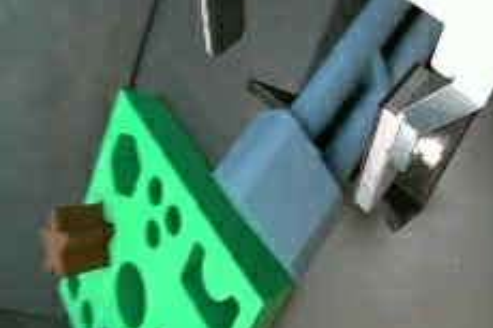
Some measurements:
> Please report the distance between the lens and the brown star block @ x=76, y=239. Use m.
About 0.329 m.
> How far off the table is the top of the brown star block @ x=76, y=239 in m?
About 0.101 m.
